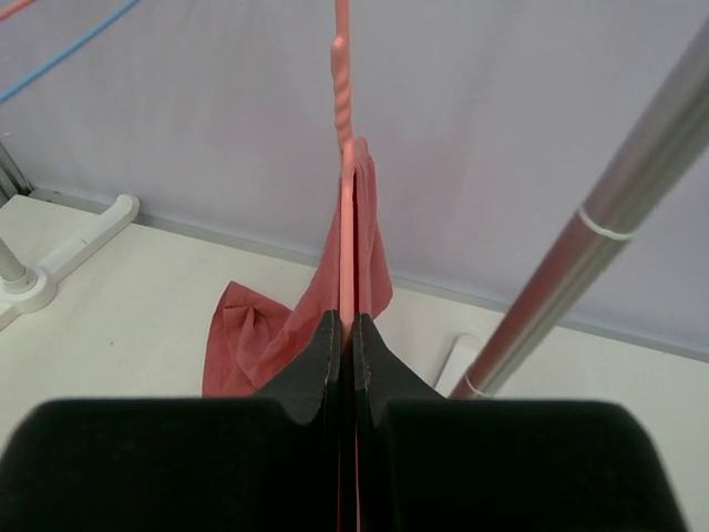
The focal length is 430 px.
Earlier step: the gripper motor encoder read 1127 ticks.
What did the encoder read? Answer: The encoder read 1127 ticks.
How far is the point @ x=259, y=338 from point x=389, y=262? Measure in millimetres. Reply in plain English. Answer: I'd say 210 mm.
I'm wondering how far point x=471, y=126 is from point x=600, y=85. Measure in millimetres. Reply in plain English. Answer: The distance is about 117 mm.
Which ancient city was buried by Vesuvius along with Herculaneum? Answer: Pompeii was buried along with Herculaneum in AD 79.
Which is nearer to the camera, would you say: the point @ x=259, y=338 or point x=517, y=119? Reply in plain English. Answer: Pretty sure it's point x=517, y=119.
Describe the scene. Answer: A dark two-fingered gripper points toward a reddish-pink cloth and a matching cord-like strand above a white surface. A shiny metal pole slants across the right side, and white foot-like supports rest on the surface. A plain pale grey backdrop stands behind.
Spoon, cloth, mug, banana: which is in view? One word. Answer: Cloth
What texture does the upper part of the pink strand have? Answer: It has a twisted, spiral texture.
